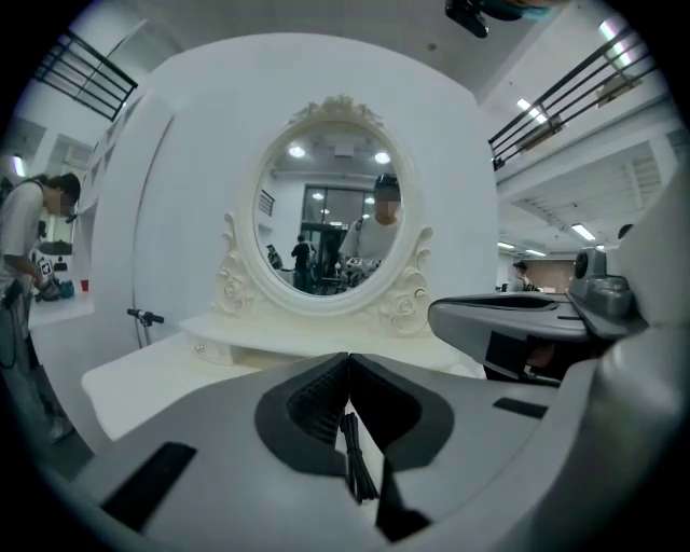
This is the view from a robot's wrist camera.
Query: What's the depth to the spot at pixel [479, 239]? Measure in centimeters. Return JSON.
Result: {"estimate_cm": 44.4}
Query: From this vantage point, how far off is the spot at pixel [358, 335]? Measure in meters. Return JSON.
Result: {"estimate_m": 0.426}
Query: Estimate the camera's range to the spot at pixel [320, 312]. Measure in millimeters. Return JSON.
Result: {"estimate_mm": 417}
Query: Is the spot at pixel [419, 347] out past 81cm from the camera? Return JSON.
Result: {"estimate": false}
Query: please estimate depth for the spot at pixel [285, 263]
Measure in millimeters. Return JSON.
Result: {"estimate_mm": 454}
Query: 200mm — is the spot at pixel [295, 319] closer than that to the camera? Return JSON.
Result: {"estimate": false}
